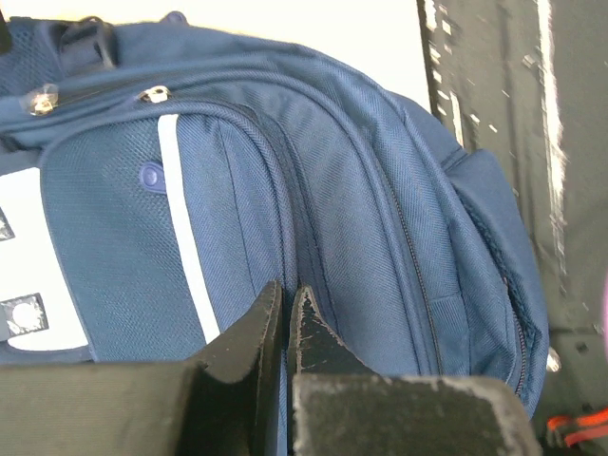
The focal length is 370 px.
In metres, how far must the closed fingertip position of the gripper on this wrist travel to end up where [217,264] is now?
0.034

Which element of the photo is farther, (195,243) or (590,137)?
(590,137)

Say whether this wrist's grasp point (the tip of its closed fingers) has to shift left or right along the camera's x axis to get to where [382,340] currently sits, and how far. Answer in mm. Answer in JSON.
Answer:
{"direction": "right", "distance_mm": 40}

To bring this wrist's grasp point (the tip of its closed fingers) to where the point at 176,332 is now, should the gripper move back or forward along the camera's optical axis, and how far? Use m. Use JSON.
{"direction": "forward", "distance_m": 0.026}

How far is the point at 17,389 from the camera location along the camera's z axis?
31 millimetres

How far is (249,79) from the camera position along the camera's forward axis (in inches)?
6.78

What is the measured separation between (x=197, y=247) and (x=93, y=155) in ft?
0.224

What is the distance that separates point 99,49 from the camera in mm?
199

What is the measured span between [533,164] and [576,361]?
129 millimetres

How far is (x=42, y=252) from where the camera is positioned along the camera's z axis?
0.684ft

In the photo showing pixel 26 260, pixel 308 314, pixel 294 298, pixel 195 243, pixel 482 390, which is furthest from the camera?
pixel 26 260

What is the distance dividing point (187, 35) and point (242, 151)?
0.310 ft

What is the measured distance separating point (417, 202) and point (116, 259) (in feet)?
0.473

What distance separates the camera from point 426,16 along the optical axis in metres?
0.224

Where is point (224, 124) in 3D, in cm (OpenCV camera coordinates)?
(-3.5, -4.3, 15.0)

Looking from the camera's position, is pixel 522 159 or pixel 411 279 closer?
pixel 411 279

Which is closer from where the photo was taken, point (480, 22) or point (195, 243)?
point (195, 243)

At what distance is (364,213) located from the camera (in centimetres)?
16.0

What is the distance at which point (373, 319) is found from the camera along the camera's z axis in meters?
0.161

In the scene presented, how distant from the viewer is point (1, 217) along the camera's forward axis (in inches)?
8.15

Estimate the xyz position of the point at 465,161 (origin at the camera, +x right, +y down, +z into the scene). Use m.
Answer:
(0.080, -0.035, 0.189)

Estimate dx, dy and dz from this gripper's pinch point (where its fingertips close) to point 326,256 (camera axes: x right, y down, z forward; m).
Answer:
(0.015, -0.013, 0.014)

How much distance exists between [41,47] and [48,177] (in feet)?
0.263

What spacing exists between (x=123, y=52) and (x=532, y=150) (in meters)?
0.244

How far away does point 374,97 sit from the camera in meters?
0.174

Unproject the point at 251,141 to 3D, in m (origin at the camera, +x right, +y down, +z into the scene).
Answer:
(-0.024, -0.036, 0.148)

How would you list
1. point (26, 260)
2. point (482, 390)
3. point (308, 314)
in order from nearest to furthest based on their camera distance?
1. point (482, 390)
2. point (308, 314)
3. point (26, 260)
